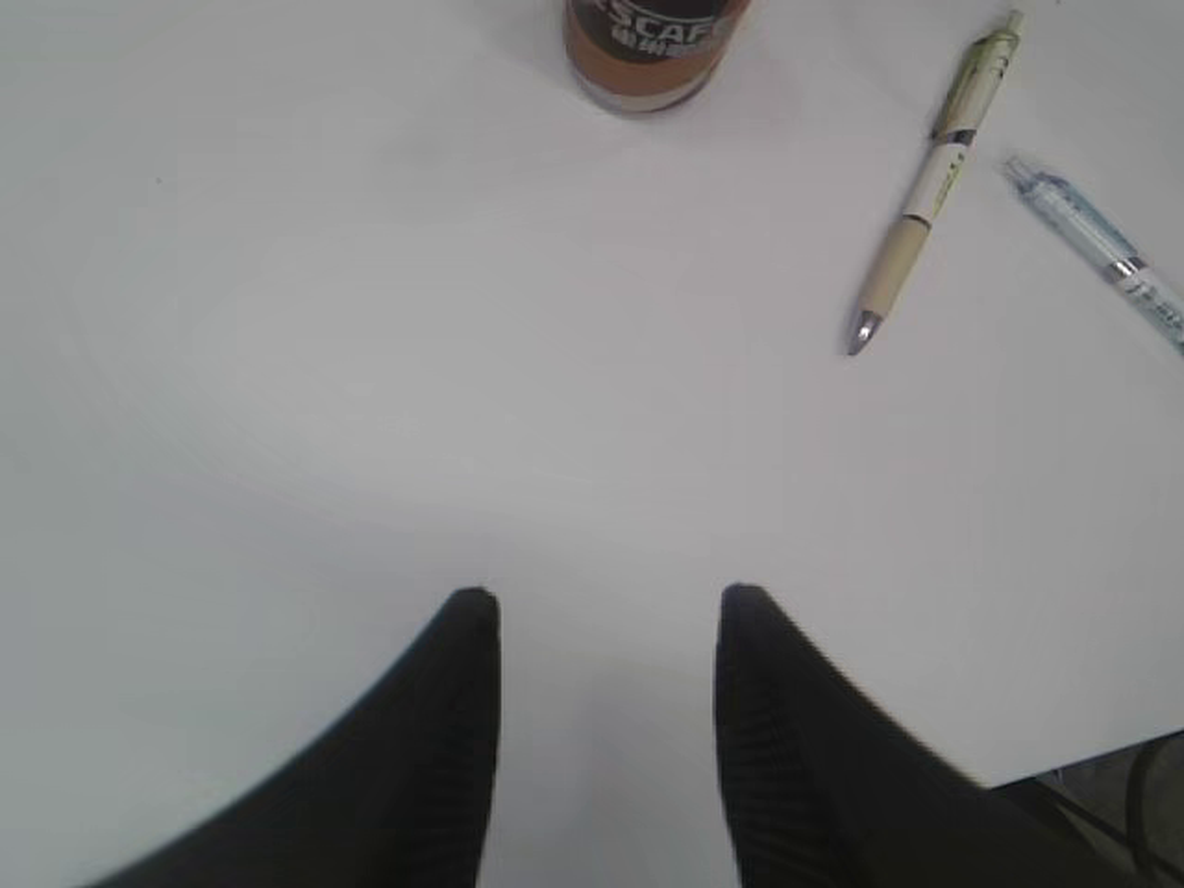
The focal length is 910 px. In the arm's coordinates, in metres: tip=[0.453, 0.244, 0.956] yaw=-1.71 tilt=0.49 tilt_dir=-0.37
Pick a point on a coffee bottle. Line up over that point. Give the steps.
Coffee bottle: at (642, 54)
Spot straight below the gripper: (531, 566)
Gap right in the image ≈ 0.029 m
Gap up in the image ≈ 0.161 m
Image right, in the arm's axes = (cos(yaw), sin(yaw)) = (cos(-1.71), sin(-1.71)) = (-0.139, -0.990)
Image up, in the arm's axes = (-sin(yaw), cos(yaw)) = (0.990, -0.139)
Move = gap right * image right + gap up * image up = 0.029 * (-0.139, -0.990) + 0.161 * (0.990, -0.139) = (0.155, -0.051) m
Target = tip + move = (0.453, 0.244) + (0.155, -0.051) = (0.608, 0.193) m
Distance to move = sqrt(0.155^2 + (-0.051)^2) = 0.163 m
Lined up already (within 0.02 m)? 0.163 >= 0.02, so no
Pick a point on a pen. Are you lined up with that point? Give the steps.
Pen: at (985, 65)
Spot straight below the gripper: (531, 566)
Gap right in the image ≈ 0.164 m
Gap up in the image ≈ 0.185 m
Image right, in the arm's axes = (cos(yaw), sin(yaw)) = (cos(-1.71), sin(-1.71)) = (-0.139, -0.990)
Image up, in the arm's axes = (-sin(yaw), cos(yaw)) = (0.990, -0.139)
Move = gap right * image right + gap up * image up = 0.164 * (-0.139, -0.990) + 0.185 * (0.990, -0.139) = (0.160, -0.188) m
Target = tip + move = (0.453, 0.244) + (0.160, -0.188) = (0.613, 0.056) m
Distance to move = sqrt(0.160^2 + (-0.188)^2) = 0.247 m
Lined up (within 0.02 m)? 0.247 >= 0.02, so no
